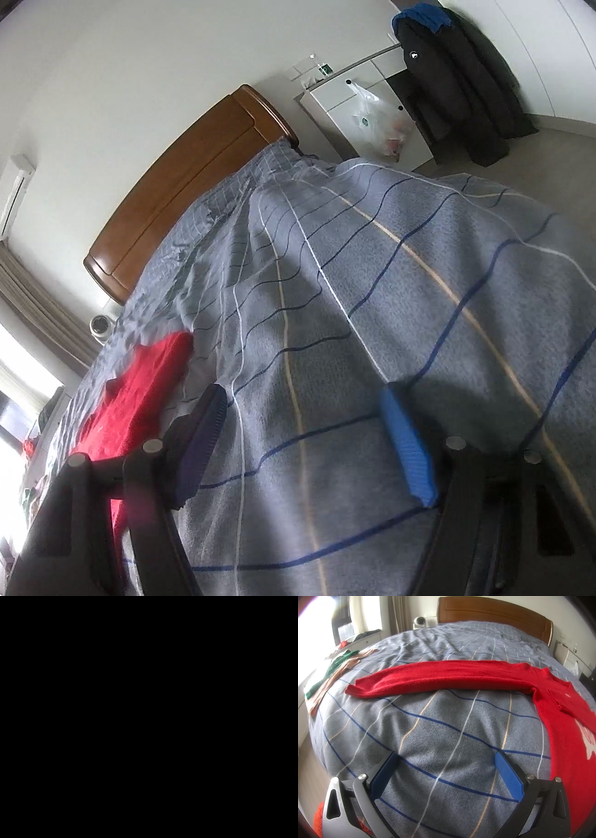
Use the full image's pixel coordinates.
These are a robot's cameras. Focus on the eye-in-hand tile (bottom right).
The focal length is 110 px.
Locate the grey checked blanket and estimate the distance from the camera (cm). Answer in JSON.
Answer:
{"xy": [447, 730], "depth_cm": 11.2}

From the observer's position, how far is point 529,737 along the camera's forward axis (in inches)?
3.97

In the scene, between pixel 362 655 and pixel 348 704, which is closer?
pixel 348 704

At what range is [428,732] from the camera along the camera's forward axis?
0.364ft

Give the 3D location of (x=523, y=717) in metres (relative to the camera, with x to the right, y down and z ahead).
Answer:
(0.095, -0.002, 0.119)

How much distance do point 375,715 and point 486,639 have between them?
66.8 cm

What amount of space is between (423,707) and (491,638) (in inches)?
28.78

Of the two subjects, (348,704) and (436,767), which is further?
(348,704)

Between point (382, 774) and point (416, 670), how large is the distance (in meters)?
0.168

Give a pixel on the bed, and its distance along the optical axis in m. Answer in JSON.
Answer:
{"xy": [447, 640], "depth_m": 0.351}

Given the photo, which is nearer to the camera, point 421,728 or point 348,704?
point 421,728

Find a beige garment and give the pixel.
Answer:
[335,675]

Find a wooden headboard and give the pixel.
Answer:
[495, 616]

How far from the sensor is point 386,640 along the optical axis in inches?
17.30

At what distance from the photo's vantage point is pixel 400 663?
210 millimetres

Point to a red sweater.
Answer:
(447, 675)

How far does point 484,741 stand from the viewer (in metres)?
0.104

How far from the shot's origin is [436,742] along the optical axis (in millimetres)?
104

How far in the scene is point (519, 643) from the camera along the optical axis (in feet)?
2.364

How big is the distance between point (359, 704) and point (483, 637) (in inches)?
28.44

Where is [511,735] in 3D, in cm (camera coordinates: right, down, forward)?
(6.8, 1.7, 10.5)

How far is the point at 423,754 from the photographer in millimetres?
97

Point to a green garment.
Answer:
(338, 661)
